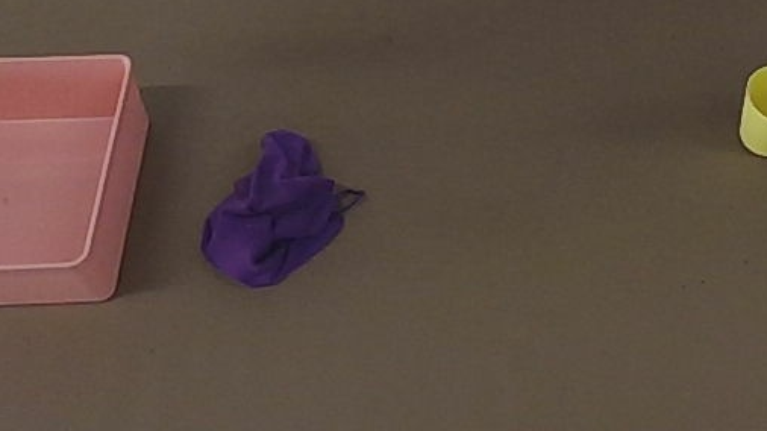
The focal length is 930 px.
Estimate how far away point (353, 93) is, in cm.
107.7
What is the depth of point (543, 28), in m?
1.138
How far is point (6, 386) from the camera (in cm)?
87.1
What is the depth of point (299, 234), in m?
0.952
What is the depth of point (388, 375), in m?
0.886
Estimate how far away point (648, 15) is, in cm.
115.1
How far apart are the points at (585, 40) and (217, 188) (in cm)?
45.9
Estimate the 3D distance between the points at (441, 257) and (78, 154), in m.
0.417
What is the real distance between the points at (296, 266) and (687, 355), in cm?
39.8
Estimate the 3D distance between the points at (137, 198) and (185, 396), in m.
0.227
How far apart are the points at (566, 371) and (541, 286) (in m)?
0.090
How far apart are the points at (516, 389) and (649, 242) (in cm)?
20.9
